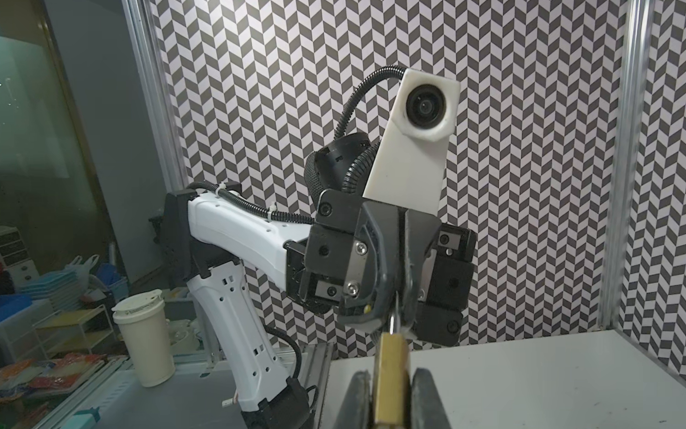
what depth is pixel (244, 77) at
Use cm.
67 cm.
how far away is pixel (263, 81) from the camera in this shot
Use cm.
67 cm.
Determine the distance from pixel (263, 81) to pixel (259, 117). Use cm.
7 cm.
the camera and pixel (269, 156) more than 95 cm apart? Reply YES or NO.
NO.
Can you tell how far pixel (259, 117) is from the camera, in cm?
69 cm.
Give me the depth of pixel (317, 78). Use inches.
26 in.
